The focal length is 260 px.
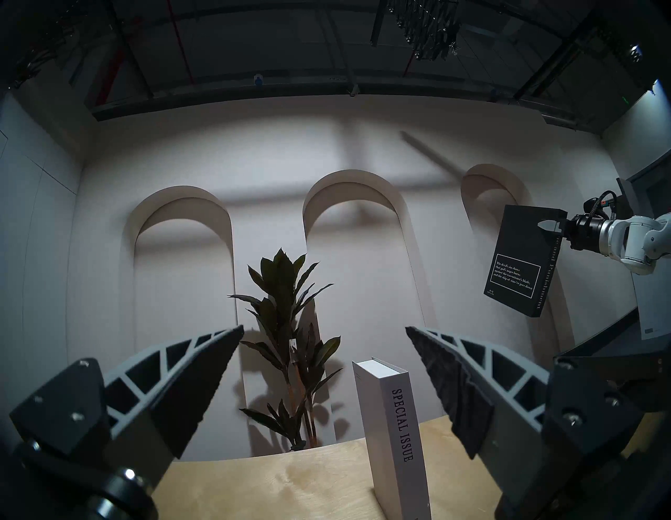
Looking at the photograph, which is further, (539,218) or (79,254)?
(79,254)

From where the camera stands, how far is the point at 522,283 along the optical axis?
0.594 meters

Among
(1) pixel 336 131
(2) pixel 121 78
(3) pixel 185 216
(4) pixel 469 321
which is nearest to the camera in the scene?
(4) pixel 469 321

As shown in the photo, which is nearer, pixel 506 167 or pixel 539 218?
pixel 539 218

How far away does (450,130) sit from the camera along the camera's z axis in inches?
85.93

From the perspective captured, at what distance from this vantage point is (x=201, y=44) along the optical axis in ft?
9.429

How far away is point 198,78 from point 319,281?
12.081 feet

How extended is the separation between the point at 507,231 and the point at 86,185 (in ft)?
8.531

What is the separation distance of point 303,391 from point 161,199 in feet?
5.533

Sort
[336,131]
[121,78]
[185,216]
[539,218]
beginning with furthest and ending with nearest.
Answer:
[121,78] → [336,131] → [185,216] → [539,218]

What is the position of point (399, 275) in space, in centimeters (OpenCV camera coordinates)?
(54.3, 13.3, 194.5)

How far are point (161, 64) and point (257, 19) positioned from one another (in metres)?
1.486

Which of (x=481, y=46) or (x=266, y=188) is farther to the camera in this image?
(x=481, y=46)

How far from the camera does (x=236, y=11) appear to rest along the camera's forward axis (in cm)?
259.6

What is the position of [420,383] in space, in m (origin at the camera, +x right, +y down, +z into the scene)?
(0.653, 0.889, 1.736)

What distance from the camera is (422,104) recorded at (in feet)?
7.329

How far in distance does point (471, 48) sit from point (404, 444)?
542.5cm

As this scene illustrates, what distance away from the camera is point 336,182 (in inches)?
81.24

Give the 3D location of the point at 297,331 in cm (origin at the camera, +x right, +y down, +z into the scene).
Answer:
(-18.9, 43.6, 150.7)

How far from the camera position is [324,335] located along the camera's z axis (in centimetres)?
177.5

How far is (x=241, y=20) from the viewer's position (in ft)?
8.905

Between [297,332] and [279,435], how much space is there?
25.66 inches

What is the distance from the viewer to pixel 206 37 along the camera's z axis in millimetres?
2808
